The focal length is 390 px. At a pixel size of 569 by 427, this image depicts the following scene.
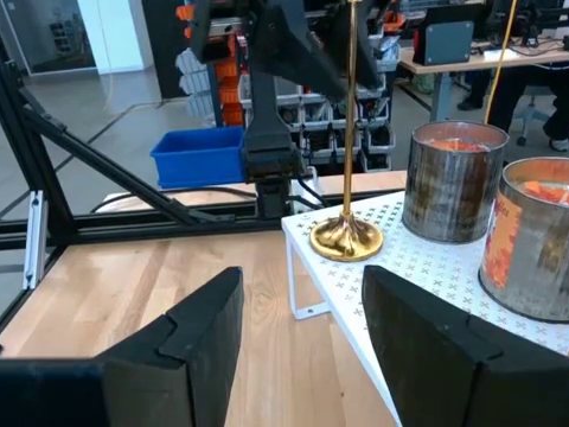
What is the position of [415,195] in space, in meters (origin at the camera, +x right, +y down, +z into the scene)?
(0.117, -0.016, 0.349)

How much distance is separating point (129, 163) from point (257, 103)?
2.797 meters

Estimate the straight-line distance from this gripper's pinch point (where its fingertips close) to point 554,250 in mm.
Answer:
207

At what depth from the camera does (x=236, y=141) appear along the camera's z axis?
99.49 inches

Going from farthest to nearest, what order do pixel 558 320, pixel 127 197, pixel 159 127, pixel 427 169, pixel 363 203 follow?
pixel 159 127 > pixel 127 197 > pixel 363 203 > pixel 427 169 > pixel 558 320

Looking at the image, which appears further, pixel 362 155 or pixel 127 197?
pixel 362 155

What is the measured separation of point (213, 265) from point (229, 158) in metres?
1.774

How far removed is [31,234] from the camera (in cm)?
57.1

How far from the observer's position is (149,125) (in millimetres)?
3912

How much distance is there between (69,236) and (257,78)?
0.413m

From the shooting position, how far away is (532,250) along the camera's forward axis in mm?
248

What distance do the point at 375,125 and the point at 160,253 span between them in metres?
1.825

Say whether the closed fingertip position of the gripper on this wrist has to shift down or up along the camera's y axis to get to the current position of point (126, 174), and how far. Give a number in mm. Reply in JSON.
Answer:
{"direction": "up", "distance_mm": 79}

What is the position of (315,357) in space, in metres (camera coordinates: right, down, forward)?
(0.033, 0.156, 0.414)

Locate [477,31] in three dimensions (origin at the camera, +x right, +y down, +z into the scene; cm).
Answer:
(109.6, -103.8, 222.9)

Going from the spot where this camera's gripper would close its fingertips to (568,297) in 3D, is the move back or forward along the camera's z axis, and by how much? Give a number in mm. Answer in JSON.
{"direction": "forward", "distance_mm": 143}

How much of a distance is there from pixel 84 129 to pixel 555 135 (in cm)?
415.4

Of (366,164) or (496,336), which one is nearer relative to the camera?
(496,336)

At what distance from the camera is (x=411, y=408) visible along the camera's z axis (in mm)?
79

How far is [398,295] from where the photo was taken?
0.085m

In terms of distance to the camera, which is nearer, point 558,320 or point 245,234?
point 558,320

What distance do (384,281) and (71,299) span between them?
54.4cm

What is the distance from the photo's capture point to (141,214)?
66.3 centimetres

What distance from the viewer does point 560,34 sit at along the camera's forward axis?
2202 mm

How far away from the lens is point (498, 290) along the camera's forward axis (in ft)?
0.918

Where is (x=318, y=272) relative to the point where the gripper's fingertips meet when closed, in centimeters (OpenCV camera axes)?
(2.3, 3.0, 21.5)

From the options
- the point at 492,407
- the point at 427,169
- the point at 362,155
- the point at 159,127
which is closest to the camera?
the point at 492,407
